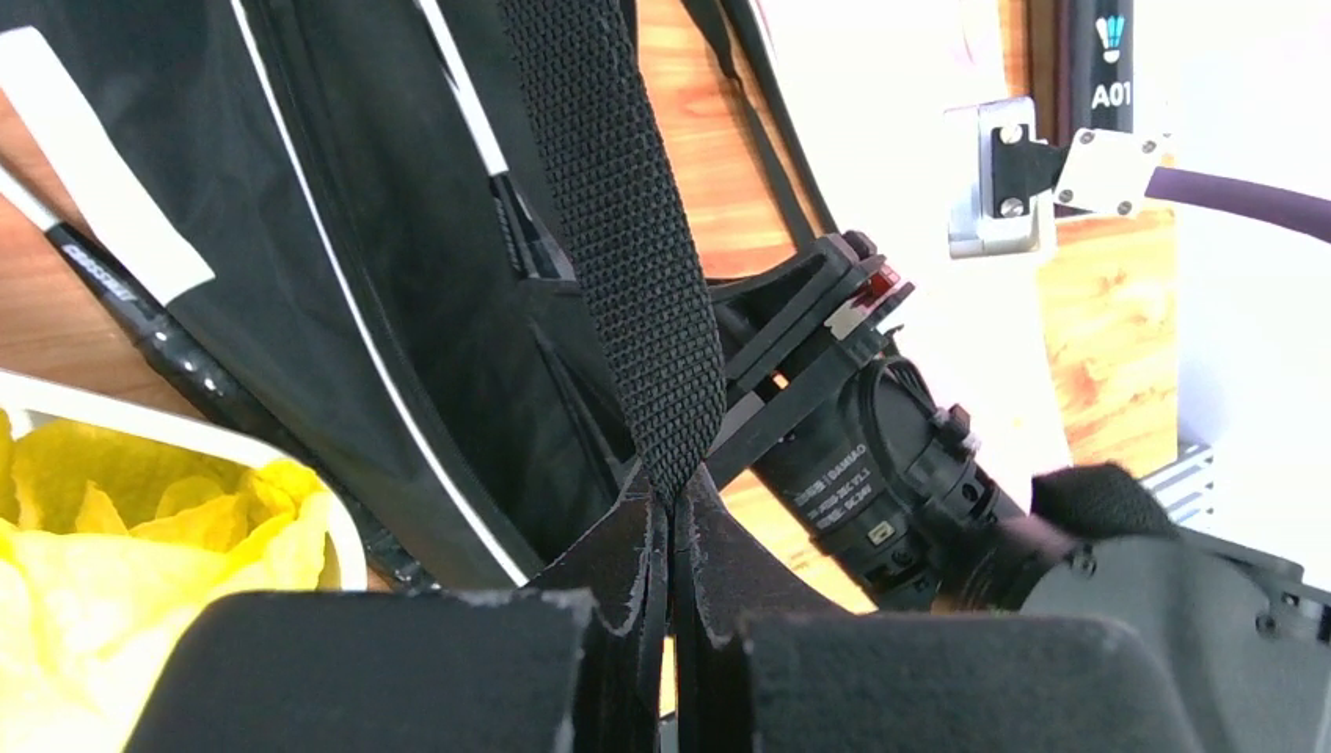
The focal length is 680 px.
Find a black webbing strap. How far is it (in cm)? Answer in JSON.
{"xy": [584, 93], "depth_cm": 10.3}
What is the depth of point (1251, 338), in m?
0.686
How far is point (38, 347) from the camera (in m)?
0.259
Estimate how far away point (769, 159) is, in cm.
41.5
